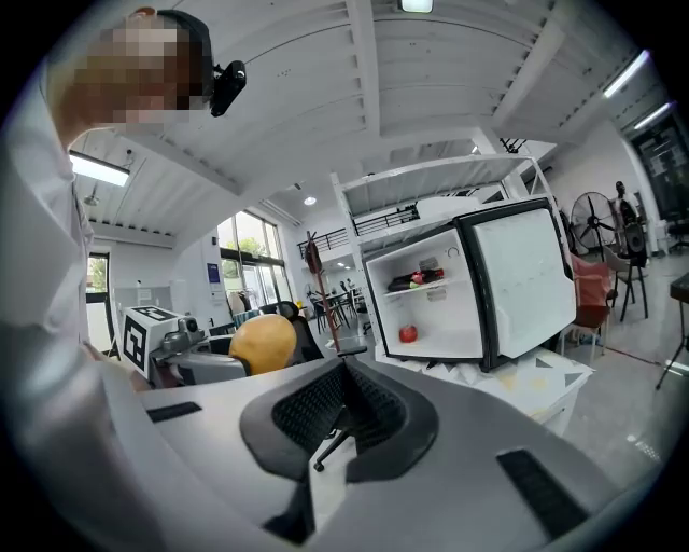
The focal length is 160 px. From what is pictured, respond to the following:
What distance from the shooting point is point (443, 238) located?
0.501m

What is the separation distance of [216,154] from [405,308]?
7.610ft

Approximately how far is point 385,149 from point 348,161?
0.486 metres

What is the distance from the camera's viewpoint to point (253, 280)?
4.645 metres

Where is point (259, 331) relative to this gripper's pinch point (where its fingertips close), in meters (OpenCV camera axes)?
(-0.078, 0.002, 0.040)

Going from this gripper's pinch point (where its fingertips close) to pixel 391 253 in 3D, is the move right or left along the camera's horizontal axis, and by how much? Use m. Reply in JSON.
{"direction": "right", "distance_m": 0.181}

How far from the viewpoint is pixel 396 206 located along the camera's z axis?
163.4 cm

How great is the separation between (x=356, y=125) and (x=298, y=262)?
6.115 meters

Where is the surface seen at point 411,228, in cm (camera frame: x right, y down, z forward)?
(43.9, -31.7, 100.9)

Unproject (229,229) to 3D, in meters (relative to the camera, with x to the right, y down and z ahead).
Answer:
(-3.330, -1.353, 4.028)

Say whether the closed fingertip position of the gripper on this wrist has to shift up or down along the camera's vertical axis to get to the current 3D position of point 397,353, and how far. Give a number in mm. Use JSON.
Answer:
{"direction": "down", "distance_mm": 277}

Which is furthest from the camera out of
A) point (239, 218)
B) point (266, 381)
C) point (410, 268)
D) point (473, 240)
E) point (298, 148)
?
point (239, 218)

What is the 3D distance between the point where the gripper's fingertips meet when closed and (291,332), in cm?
8.2

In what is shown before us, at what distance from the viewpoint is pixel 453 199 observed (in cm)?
334.0

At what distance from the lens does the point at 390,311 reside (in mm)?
717

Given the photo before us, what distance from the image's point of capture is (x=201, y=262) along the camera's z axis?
9.229ft

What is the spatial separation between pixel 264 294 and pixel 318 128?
4.792 m

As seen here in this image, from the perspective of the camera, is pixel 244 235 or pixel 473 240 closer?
pixel 473 240

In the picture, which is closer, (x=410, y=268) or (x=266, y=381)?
(x=266, y=381)

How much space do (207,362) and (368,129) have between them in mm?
2288

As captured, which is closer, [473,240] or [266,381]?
[266,381]

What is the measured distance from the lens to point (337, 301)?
476.7 cm

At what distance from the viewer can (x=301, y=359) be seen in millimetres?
1031

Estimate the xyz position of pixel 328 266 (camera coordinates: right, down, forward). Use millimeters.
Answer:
(-679, -377, 6664)

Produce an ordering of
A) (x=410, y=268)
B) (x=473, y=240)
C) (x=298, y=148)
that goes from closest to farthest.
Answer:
(x=473, y=240), (x=410, y=268), (x=298, y=148)

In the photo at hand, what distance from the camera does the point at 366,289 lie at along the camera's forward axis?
1030mm

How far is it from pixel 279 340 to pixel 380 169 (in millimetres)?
5697
